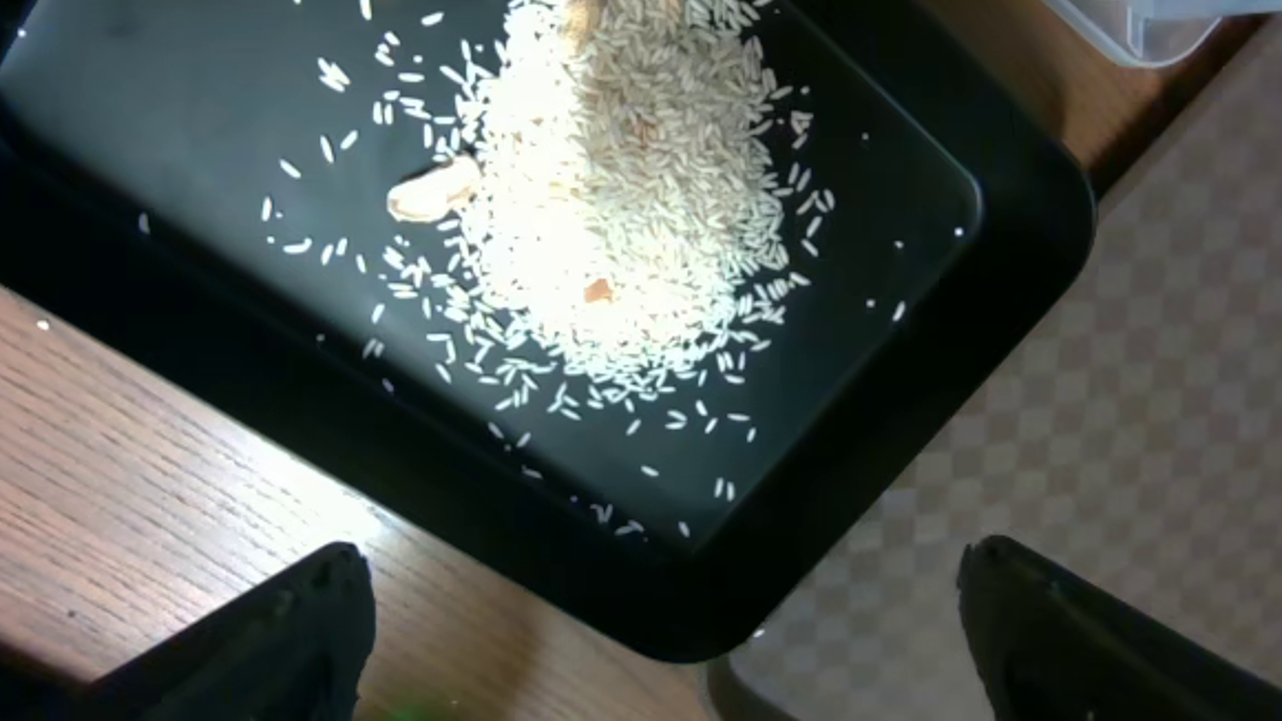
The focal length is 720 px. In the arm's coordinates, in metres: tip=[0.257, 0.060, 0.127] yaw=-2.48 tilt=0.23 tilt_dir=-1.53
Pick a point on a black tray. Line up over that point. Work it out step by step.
Black tray: at (158, 109)
Going straight down, the gripper lands at: (602, 318)
Gap right in the image: about -0.120 m
Gap up in the image: about 0.061 m
Image right, in the arm's axes = (cos(yaw), sin(yaw)) = (cos(-2.48), sin(-2.48)) = (-0.789, -0.614)
Image up, in the arm's axes = (-sin(yaw), cos(yaw)) = (0.614, -0.789)
Move = gap right * image right + gap up * image up = -0.120 * (-0.789, -0.614) + 0.061 * (0.614, -0.789) = (0.132, 0.026) m
Target = tip + move = (0.257, 0.060) + (0.132, 0.026) = (0.389, 0.086) m
Distance to move = sqrt(0.132^2 + 0.026^2) = 0.135 m
Lined up already (within 0.02 m)? 0.135 >= 0.02, so no
